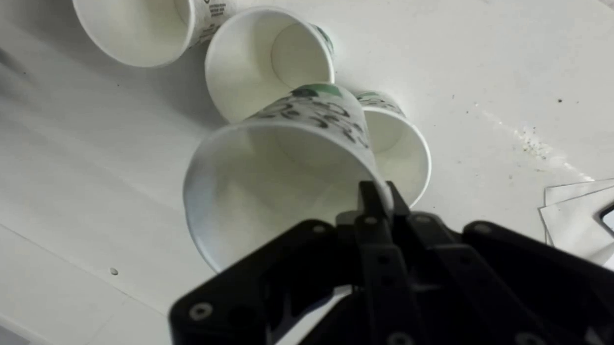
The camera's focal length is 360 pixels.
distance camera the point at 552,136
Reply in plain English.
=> It's about 0.326 m away.
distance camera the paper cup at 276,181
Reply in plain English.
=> It's about 0.211 m away.
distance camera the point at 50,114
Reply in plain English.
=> It's about 0.425 m away.
